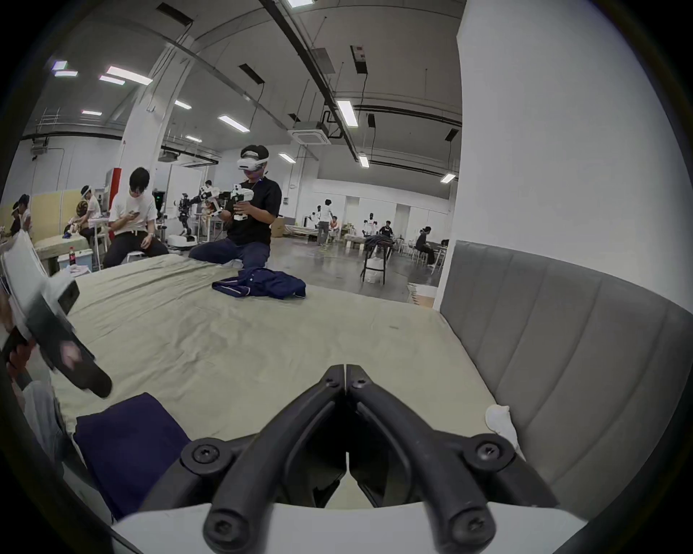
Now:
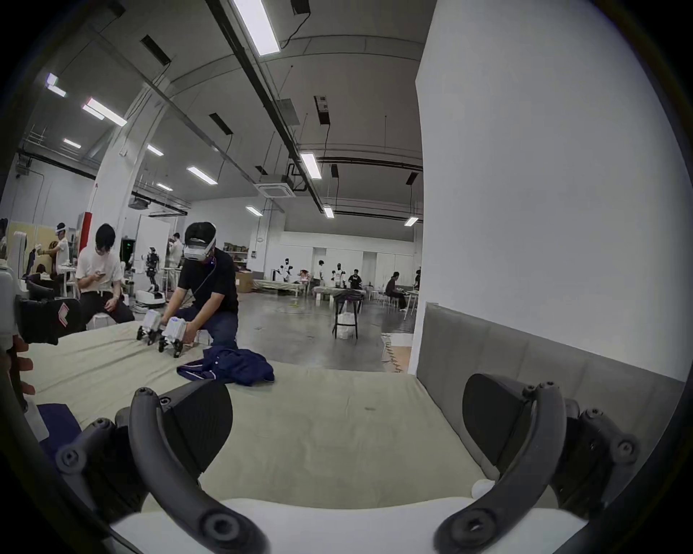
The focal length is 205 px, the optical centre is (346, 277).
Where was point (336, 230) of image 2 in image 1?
[371, 180]
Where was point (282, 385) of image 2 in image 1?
[312, 301]
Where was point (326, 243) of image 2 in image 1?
[359, 192]
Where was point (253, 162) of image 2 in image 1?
[286, 109]
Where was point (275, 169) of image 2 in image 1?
[310, 116]
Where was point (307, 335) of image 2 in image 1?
[335, 276]
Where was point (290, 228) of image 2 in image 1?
[323, 176]
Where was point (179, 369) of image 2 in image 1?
[214, 284]
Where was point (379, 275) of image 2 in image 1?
[411, 229]
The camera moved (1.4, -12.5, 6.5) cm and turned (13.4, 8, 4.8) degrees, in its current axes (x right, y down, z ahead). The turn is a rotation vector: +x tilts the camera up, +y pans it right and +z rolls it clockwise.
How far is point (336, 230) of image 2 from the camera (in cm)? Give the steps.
Same point in image 1: (371, 180)
Lens distortion: too large to triangulate
Estimated depth: about 892.4 cm
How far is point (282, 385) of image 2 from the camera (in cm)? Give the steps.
Same point in image 1: (312, 301)
Lens distortion: too large to triangulate
Estimated depth: about 74.5 cm
